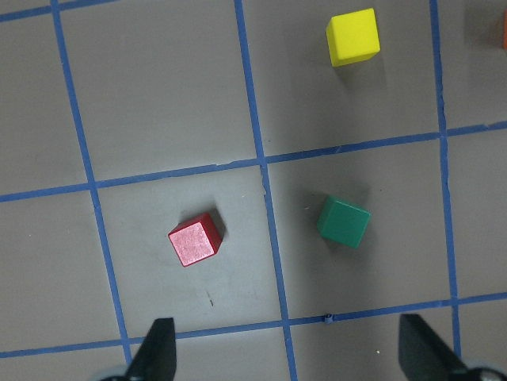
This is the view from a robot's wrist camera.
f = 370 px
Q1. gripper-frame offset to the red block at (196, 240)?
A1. 9.1 cm left, 3.9 cm down, 30.5 cm forward

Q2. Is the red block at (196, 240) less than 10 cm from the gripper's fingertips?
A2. no

